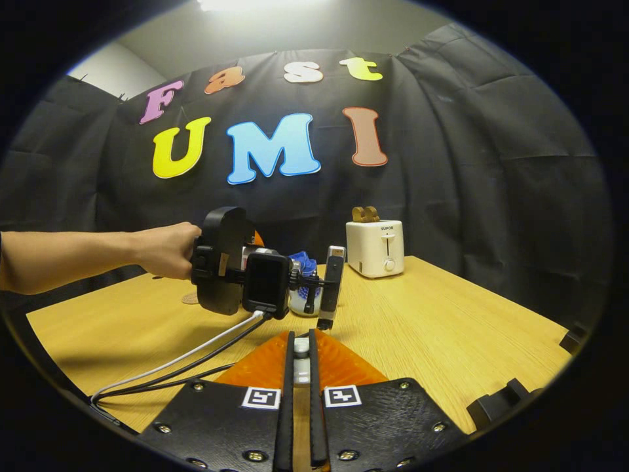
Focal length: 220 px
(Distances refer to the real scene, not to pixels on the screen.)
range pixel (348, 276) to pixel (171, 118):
1121mm
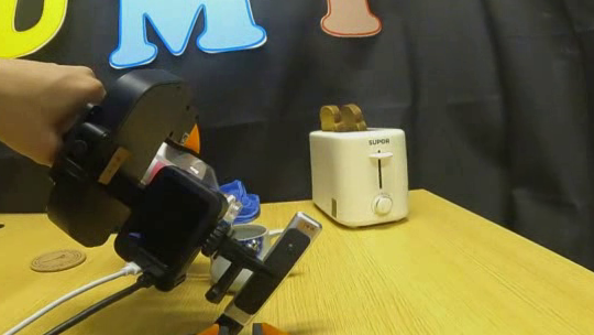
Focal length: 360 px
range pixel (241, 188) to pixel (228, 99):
218mm
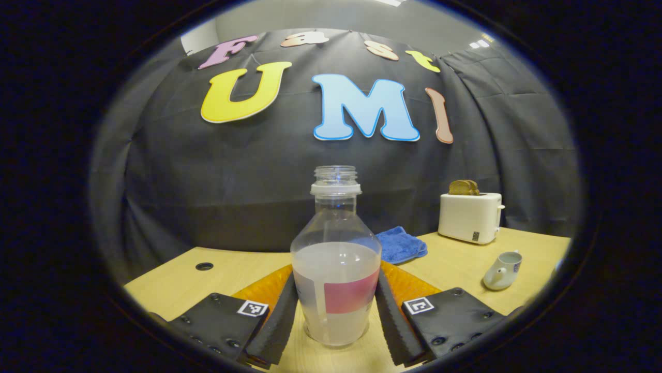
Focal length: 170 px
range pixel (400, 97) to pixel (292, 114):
426mm
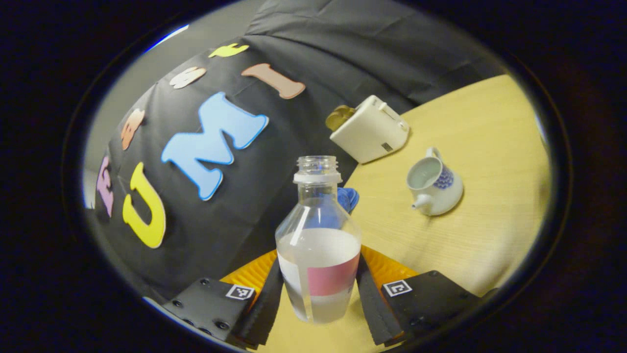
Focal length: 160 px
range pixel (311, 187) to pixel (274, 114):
531mm
